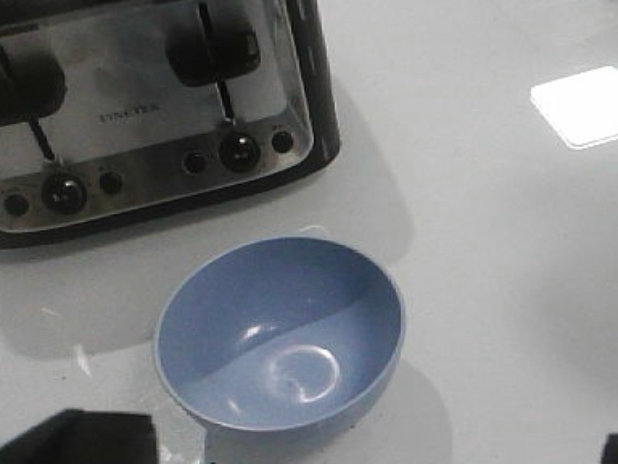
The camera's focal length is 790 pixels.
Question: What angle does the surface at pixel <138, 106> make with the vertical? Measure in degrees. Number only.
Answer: 0

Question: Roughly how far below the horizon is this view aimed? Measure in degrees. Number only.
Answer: 43

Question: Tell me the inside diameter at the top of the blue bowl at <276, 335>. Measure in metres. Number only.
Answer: 0.129

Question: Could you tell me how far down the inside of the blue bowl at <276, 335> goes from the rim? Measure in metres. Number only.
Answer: 0.050

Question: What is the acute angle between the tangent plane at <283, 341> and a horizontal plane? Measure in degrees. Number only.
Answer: 10

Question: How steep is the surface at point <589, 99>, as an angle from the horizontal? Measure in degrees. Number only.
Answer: 0

